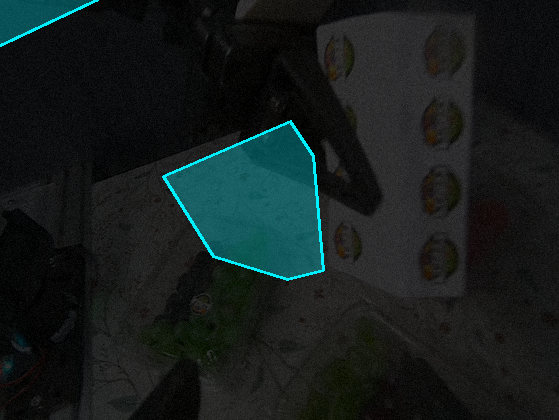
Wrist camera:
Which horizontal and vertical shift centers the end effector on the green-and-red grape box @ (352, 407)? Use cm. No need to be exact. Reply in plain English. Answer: It needs 4 cm to the right and 20 cm down.
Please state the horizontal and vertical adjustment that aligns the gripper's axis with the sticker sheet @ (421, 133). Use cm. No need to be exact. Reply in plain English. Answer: Needs 5 cm to the right and 4 cm up to point at the sticker sheet @ (421, 133).
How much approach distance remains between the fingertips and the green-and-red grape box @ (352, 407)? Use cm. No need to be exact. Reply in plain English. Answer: 12 cm or so.
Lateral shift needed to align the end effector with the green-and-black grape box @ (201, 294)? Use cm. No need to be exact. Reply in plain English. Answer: About 12 cm to the left, I think.
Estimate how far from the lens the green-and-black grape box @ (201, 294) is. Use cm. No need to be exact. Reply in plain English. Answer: Its depth is about 38 cm.
